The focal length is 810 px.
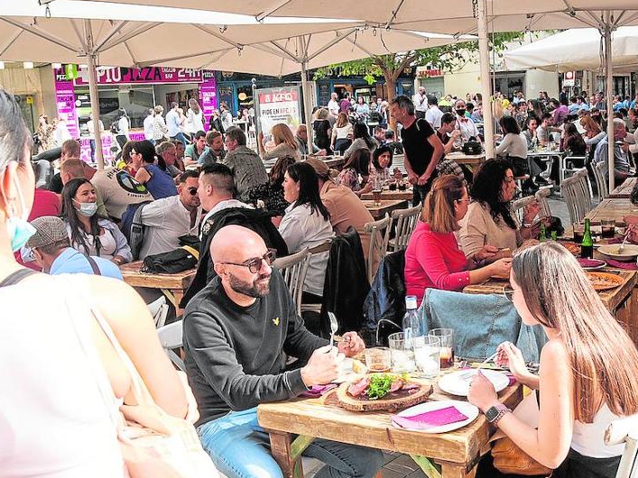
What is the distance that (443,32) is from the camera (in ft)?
33.6

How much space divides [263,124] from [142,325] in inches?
681

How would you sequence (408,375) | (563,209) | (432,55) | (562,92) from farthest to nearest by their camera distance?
(562,92), (432,55), (563,209), (408,375)

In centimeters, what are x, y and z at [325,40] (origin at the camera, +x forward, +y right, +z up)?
(1211, 10, 302)

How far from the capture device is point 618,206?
7.50m

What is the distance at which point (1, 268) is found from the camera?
1.58 meters

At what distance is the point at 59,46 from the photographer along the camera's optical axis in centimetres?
971

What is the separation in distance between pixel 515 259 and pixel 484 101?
2937 mm

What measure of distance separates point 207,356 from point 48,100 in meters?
29.4

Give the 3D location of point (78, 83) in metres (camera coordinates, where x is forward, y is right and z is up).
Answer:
(31.60, -9.27, 6.04)

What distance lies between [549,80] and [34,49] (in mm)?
43101

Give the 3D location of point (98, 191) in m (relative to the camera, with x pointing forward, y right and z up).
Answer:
(7.71, -2.06, 0.45)

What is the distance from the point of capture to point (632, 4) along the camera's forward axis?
6409 mm

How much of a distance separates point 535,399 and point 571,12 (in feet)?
17.7

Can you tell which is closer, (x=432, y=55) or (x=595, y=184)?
(x=595, y=184)

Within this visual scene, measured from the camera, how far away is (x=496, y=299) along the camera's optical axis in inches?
151

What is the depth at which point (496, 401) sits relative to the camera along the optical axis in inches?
112

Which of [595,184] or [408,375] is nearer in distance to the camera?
[408,375]

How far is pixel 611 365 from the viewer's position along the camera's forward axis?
2670 millimetres

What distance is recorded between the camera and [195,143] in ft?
51.5

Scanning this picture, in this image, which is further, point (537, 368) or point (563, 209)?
point (563, 209)

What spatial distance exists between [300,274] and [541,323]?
2.82 m

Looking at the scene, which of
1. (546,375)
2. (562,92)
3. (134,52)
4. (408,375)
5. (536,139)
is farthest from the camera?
(562,92)
